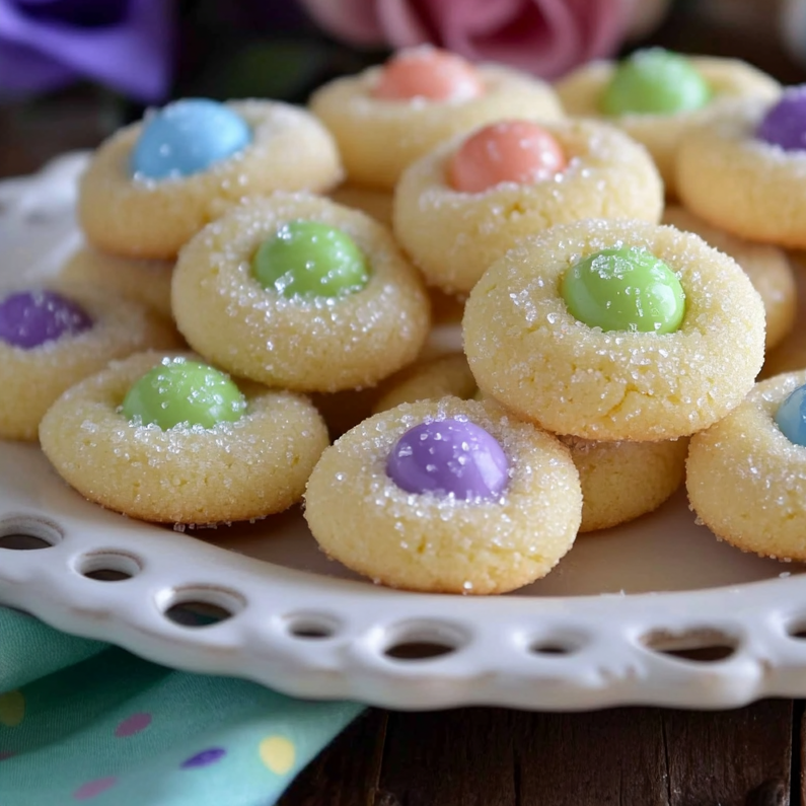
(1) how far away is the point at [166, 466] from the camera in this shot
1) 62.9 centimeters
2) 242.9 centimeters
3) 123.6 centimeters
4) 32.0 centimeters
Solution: 4)
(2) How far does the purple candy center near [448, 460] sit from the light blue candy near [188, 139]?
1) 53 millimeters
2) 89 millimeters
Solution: 2)
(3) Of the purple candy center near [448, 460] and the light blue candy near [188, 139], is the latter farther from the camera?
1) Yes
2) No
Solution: 1)
